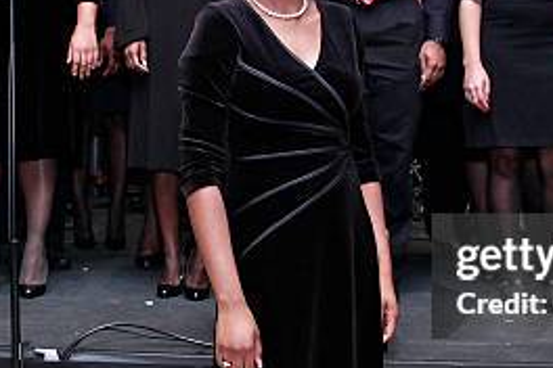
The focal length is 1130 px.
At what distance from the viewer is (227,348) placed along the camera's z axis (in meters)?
2.04

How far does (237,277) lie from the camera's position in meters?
2.07

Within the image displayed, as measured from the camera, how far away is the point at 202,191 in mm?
2054

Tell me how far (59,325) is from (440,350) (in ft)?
3.34

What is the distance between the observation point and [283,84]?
82.7 inches

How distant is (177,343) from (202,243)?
85 cm

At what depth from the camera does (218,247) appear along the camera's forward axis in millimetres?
2045

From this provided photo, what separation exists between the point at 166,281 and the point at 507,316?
1.04 m

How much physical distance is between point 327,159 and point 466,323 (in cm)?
116

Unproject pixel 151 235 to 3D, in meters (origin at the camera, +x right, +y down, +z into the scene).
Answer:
(-0.45, 0.18, 4.09)

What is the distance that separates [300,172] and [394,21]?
1319mm

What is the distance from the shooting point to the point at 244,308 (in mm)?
2049

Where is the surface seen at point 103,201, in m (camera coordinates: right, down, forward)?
(-1.10, 0.11, 7.26)

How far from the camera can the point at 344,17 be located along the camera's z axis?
2279 millimetres

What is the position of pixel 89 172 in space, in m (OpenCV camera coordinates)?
(-0.85, -0.05, 5.15)

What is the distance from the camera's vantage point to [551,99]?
11.2 feet

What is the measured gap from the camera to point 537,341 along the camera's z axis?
2.93 m

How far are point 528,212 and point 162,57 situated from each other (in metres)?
1.42
